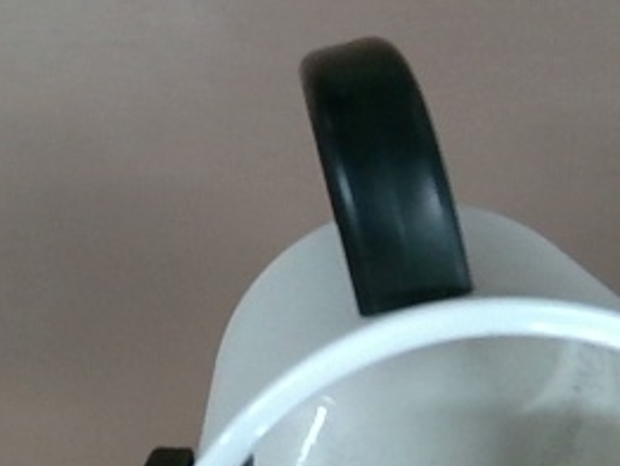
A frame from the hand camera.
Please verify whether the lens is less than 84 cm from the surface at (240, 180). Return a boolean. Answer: True
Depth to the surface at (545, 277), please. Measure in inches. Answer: 5.2 in
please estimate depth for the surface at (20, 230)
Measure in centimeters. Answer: 46.4 cm
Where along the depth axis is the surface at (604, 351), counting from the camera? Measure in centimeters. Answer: 17.9 cm
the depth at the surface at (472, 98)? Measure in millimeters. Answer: 425 mm
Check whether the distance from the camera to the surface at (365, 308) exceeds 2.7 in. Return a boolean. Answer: True
